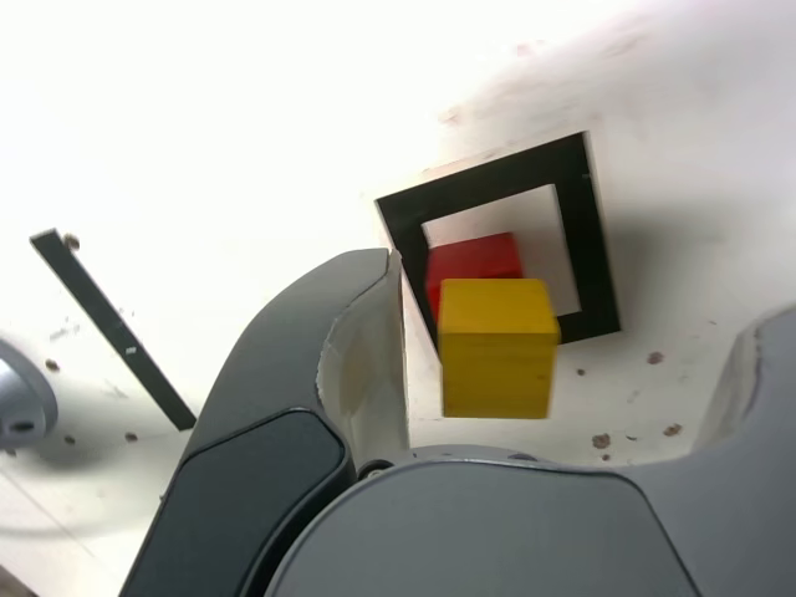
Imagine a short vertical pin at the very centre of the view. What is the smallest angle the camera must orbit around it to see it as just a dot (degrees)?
31

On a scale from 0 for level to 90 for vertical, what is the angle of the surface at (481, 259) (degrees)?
89

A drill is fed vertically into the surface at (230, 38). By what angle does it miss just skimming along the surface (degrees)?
90

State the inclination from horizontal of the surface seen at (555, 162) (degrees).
0

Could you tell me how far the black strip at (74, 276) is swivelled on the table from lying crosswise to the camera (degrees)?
68

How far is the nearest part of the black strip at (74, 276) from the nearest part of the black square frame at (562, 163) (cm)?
17.2

